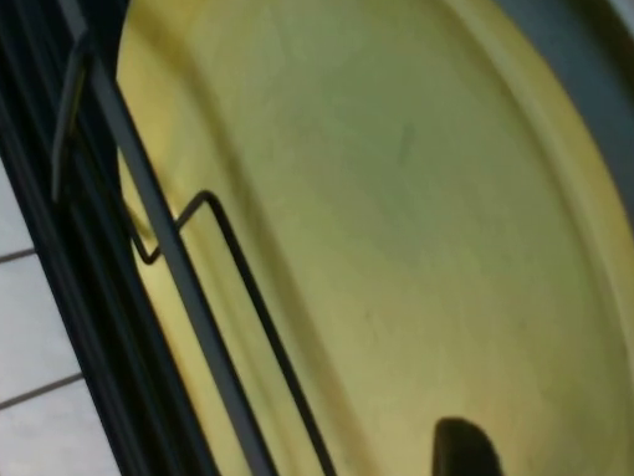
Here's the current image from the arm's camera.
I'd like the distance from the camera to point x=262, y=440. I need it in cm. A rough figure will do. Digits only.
18
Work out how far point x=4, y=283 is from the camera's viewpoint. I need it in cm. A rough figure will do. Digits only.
29
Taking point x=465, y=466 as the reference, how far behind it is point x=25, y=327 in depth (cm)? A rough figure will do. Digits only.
19
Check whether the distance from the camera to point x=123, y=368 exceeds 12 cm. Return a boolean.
True
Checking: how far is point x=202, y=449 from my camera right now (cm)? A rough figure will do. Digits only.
27
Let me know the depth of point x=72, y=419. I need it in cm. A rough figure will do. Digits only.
28
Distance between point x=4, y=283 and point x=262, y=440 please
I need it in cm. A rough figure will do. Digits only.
16
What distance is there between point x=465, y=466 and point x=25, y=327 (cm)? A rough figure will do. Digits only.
23
